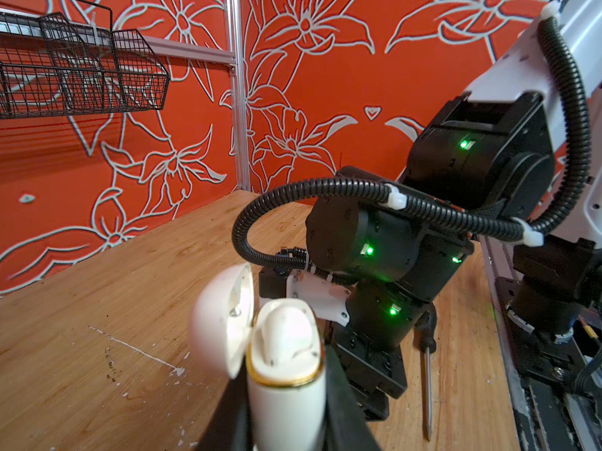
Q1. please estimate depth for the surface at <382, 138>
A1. About 27.1 in.

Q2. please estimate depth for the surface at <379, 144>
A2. About 27.4 in.

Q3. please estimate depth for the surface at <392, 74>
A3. About 24.5 in.

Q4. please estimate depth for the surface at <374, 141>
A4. About 27.5 in.

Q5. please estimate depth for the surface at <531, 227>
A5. About 6.3 in.

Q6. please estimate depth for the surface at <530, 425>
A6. About 11.2 in.

